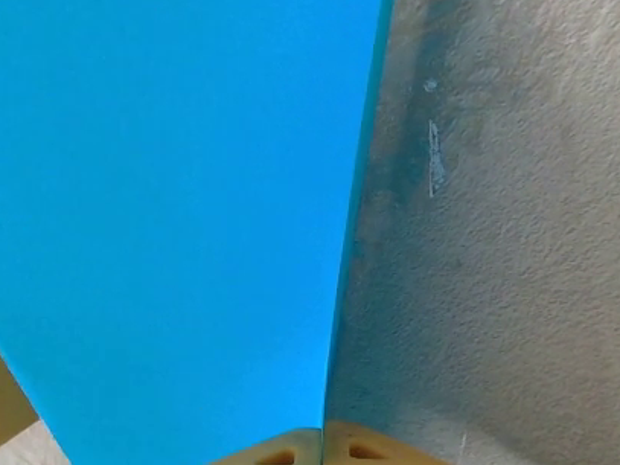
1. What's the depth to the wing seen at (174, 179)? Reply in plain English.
The range from the camera to the wing seen at (174, 179) is 94 mm.
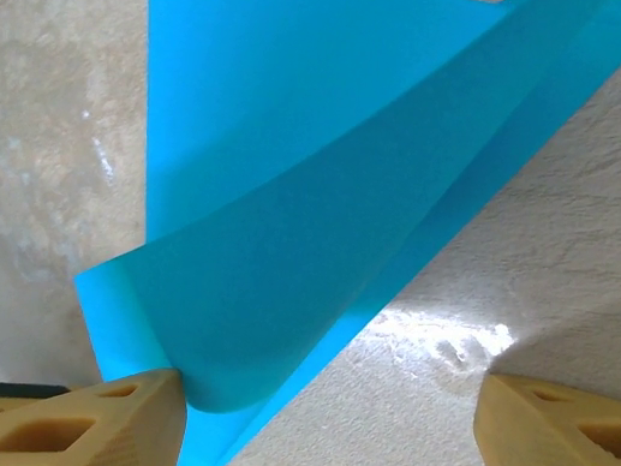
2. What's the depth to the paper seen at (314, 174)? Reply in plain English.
The range from the camera to the paper seen at (314, 174) is 85 mm.
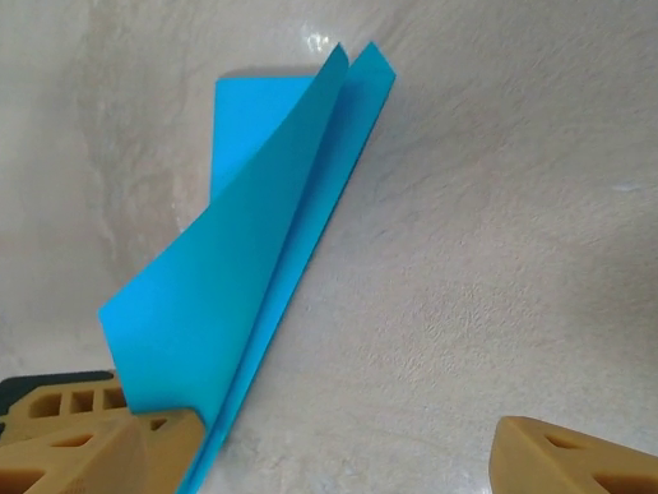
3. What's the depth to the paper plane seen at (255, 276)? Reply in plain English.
The range from the camera to the paper plane seen at (255, 276) is 159 mm.
